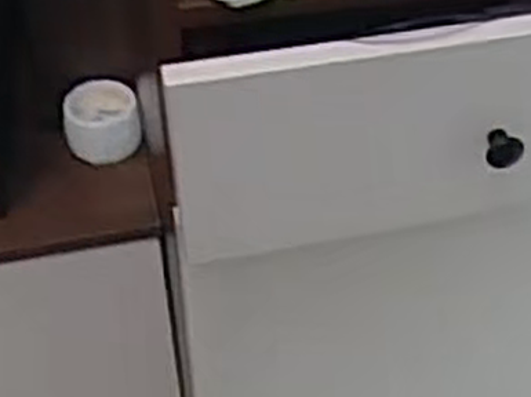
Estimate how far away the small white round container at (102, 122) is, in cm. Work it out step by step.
Edge pixels: (102, 78), (102, 166)
True size ≈ 8.4 cm
Size in pixels = 166 − 78 = 88 px
Focal length ≈ 1090 px
Distance from the camera = focal length × true size ÷ size in pixels = 1090 × 8.4 ÷ 88 = 104.0 cm
